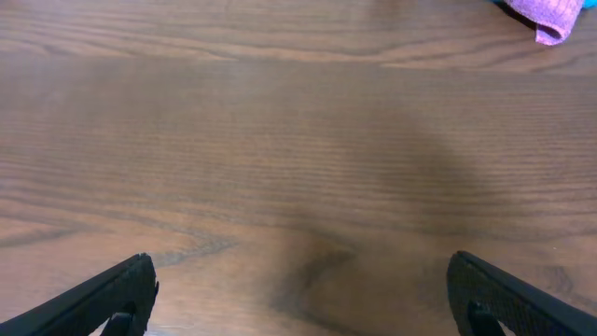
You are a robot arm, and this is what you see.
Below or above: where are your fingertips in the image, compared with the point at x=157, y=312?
above
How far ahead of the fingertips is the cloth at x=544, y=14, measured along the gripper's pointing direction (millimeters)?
259 millimeters
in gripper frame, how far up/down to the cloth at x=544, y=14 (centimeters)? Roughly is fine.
up: 8 centimeters
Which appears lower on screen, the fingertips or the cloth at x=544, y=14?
the fingertips
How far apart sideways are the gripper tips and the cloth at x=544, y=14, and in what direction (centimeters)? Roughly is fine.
right: 24 centimeters
